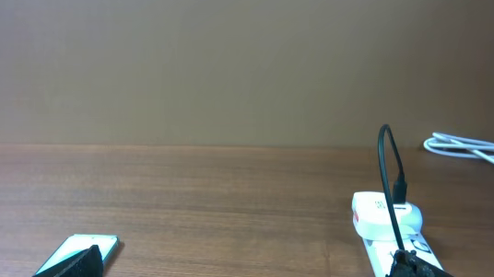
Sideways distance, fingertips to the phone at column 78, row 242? 8 in left.
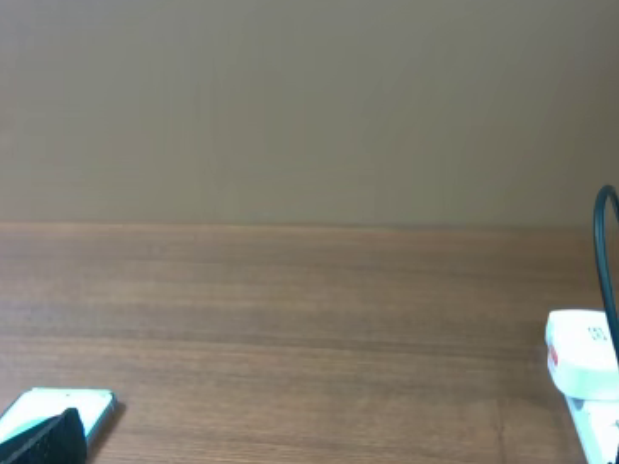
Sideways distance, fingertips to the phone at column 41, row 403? 8 in left.
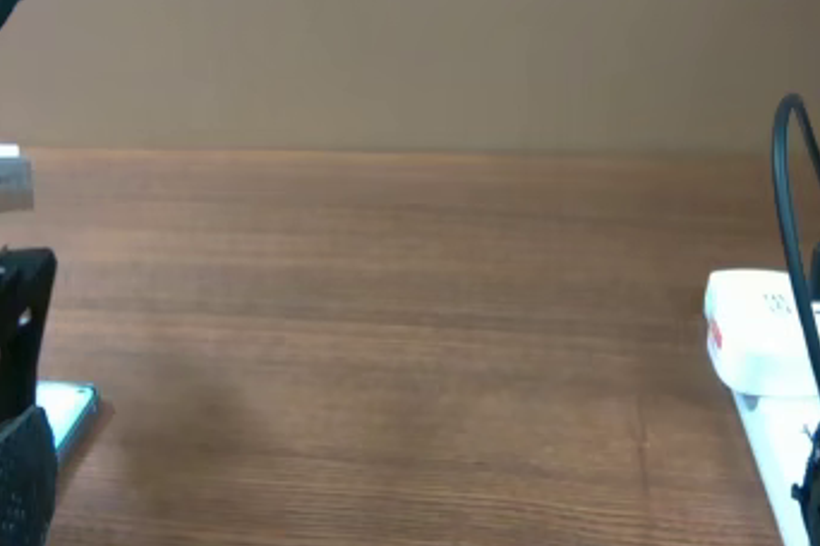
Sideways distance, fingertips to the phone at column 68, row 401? 7 in left.
